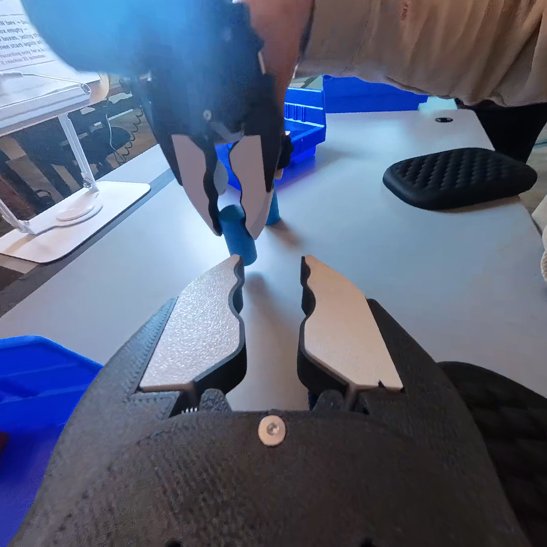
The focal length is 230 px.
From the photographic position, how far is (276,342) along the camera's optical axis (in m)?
0.209

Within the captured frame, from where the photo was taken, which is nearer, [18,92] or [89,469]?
[89,469]

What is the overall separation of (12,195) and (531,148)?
2566 mm

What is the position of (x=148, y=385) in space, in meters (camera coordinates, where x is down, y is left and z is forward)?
(0.030, 0.034, 0.062)

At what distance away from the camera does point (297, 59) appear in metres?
0.184

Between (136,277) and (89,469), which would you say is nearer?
(89,469)

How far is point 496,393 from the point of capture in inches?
5.81

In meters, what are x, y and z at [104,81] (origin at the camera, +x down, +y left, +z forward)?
(-0.316, 0.277, 0.377)

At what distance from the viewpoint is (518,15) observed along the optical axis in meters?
0.188

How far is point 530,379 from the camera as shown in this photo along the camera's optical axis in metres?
0.167

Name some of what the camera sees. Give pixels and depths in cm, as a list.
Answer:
- grey table (385, 266): 25.4 cm
- blue bin (304, 124): 44.8 cm
- white stand (74, 207): 41.1 cm

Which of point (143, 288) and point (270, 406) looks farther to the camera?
point (143, 288)

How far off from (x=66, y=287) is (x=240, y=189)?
0.934ft

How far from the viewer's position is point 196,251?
309 millimetres

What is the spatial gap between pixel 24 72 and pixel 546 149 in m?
2.953

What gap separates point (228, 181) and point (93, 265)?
9.91 inches

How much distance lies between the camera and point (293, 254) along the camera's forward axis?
11.17 inches

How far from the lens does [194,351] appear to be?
0.072 m
